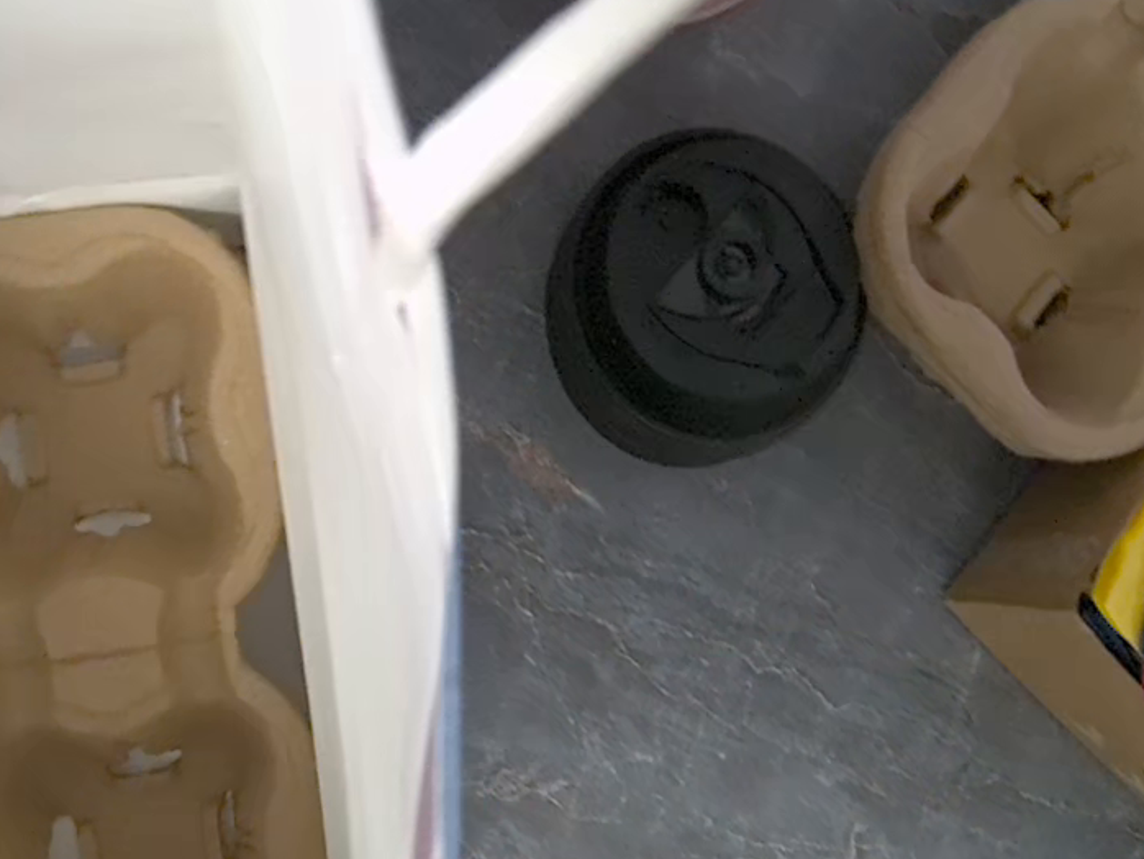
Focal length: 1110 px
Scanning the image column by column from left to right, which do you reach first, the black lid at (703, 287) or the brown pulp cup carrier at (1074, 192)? the black lid
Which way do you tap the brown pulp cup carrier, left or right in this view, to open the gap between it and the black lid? right
